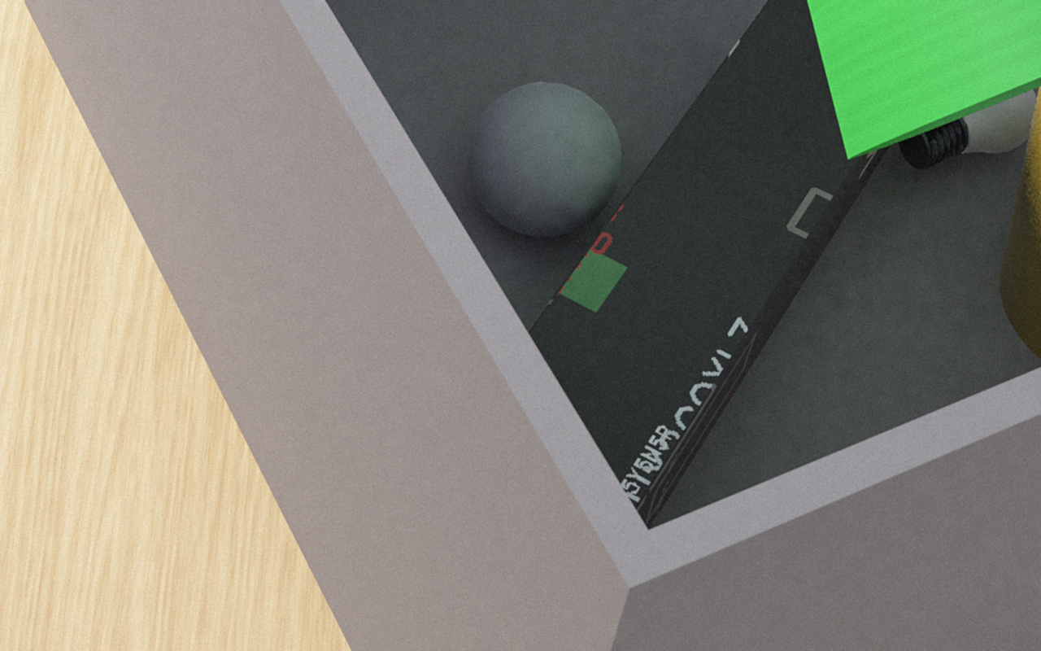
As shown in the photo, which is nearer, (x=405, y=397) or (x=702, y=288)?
(x=405, y=397)

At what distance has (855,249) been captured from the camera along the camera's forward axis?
54.1cm

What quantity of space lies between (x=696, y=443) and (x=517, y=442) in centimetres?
18.5

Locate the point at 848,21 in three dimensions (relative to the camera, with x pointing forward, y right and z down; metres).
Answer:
(0.412, 0.067, -0.062)

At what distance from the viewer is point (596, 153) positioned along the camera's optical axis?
1.665 ft

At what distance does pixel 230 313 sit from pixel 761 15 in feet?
0.57

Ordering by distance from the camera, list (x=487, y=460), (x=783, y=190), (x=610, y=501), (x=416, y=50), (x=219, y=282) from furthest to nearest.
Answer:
(x=416, y=50) → (x=783, y=190) → (x=219, y=282) → (x=487, y=460) → (x=610, y=501)

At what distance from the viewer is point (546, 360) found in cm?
46.9

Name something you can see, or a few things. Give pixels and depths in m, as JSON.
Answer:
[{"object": "ball", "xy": [544, 159], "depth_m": 0.503}]

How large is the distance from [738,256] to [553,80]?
100mm

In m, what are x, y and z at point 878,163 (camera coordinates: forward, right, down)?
(0.560, 0.099, -0.045)

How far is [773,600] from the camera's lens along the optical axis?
319 mm

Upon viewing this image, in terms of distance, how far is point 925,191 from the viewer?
556mm

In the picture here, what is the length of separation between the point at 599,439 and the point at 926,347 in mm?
112

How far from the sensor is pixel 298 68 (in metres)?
0.35

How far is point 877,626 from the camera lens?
35.5cm

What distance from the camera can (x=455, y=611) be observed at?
1.220 ft

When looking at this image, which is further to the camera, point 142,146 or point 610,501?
point 142,146
